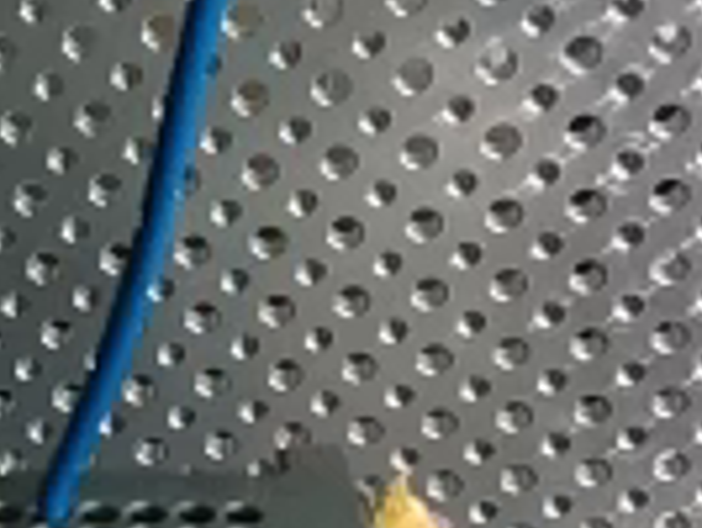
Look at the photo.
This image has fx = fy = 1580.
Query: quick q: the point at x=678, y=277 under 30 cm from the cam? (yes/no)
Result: No.
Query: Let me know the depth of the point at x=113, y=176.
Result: Roughly 41.2 cm.
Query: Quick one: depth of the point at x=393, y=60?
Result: Roughly 40.1 cm.
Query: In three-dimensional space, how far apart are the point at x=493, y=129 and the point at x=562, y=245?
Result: Roughly 3.6 cm.
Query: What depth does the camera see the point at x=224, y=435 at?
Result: Roughly 44.8 cm.
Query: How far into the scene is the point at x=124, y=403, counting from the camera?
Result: Roughly 43.6 cm.
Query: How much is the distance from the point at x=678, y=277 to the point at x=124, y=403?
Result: Roughly 15.0 cm.
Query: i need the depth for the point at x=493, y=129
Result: Roughly 41.5 cm.
